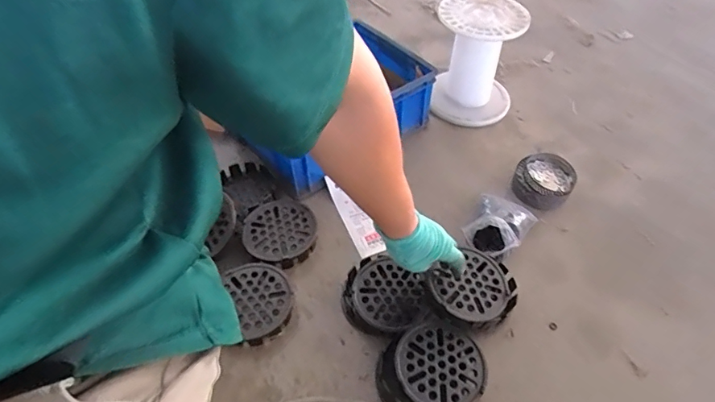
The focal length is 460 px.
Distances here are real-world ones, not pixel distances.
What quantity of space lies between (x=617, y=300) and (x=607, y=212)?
19.5cm

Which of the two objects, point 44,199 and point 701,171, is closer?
point 44,199

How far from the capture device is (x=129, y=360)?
0.301 meters

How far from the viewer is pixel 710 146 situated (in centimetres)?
94.3

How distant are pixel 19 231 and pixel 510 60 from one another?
4.020ft

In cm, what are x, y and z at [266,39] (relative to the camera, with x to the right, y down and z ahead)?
(-4.6, -8.3, 23.8)

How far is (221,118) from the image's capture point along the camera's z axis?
0.281m

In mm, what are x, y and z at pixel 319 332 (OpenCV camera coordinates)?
(-60, 213, 751)

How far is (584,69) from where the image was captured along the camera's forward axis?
1195 mm

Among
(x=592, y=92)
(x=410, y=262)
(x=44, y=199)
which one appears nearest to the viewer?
(x=44, y=199)

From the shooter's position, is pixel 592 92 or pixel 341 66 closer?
pixel 341 66

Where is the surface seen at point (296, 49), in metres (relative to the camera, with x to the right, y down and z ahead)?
(-0.034, -0.087, 0.264)

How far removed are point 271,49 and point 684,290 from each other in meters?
0.840

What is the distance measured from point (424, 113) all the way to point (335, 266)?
1.362ft

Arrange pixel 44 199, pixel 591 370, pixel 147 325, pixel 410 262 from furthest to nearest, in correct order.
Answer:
pixel 591 370 > pixel 410 262 > pixel 147 325 > pixel 44 199

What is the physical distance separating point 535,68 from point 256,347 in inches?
39.29

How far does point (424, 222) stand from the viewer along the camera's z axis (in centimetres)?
60.9

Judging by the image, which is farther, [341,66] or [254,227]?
[254,227]

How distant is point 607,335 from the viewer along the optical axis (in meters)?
0.722

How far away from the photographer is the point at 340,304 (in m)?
0.776

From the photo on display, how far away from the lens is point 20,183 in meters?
0.187

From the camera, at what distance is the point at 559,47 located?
126.2cm

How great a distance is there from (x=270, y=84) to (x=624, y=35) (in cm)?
137.5
